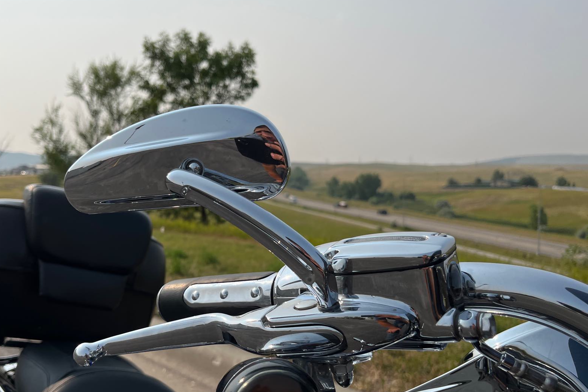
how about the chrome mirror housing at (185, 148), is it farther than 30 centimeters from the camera yes
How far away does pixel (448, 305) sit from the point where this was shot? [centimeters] 64.5 centimeters
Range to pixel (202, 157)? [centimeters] 67.3 centimeters
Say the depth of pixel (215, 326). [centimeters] 68.2 centimeters
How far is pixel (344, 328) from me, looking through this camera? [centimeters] 64.0 centimeters
